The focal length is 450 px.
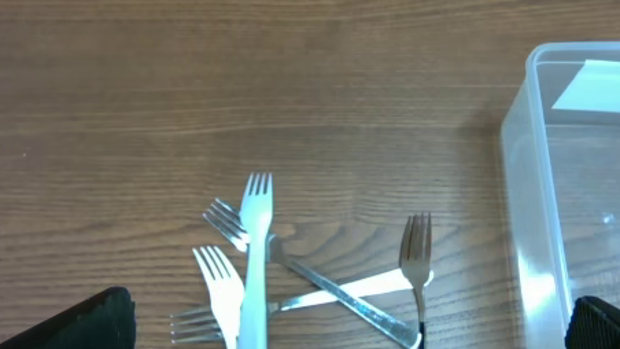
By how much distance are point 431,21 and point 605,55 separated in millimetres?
179

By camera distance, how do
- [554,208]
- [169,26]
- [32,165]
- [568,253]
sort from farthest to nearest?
[169,26] → [32,165] → [568,253] → [554,208]

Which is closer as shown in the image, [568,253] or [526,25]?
[568,253]

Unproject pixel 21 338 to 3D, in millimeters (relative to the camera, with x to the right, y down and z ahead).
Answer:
(-45, 25, 75)

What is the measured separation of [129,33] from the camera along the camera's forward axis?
454mm

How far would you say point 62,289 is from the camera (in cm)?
36.1

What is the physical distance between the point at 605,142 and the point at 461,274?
18.3 cm

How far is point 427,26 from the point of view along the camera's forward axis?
0.434 metres

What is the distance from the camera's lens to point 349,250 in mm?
354

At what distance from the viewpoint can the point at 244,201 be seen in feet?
1.226

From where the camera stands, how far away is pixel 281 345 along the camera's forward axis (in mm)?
332

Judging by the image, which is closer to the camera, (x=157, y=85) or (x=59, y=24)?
(x=157, y=85)

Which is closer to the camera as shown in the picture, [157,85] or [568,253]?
[568,253]

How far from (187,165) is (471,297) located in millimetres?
256

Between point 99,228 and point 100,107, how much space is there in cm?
11.5

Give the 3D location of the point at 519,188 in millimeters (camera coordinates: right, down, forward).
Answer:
(161, 11, 329)

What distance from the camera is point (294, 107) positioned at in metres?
0.408

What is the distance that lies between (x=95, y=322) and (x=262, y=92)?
0.345 metres

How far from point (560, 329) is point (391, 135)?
204mm

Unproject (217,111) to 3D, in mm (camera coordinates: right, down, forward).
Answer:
(-82, -57, 412)

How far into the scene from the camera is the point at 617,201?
0.351 m

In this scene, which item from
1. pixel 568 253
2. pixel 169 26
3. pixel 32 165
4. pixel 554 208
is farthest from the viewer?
pixel 169 26

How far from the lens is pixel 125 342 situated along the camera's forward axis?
0.322 ft
